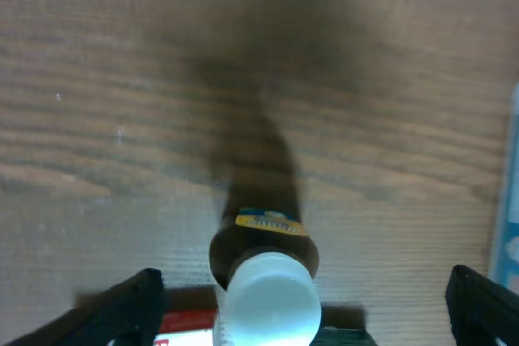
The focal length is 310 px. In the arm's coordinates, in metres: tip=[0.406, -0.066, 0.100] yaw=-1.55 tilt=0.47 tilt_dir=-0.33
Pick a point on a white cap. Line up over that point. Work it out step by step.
White cap: pixel (271, 312)
Spot straight below the gripper: (295, 283)
Gap right in the image ≈ -0.007 m
Gap up in the image ≈ -0.008 m
Image right, in the arm's axes = (cos(yaw), sin(yaw)) = (cos(-1.55), sin(-1.55)) = (0.021, -1.000)
Image up, in the arm's axes = (-sin(yaw), cos(yaw)) = (1.000, 0.021)
Move = gap right · image right + gap up · image up = -0.007 · (0.021, -1.000) + (-0.008) · (1.000, 0.021) = (-0.008, 0.007) m
New position = tip + move = (0.406, -0.066) + (-0.008, 0.007) = (0.398, -0.059) m
Length of the move = √((-0.008)² + 0.007²) = 0.011 m
Lined up to begin with (within 0.02 m)? 0.011 < 0.02, so yes
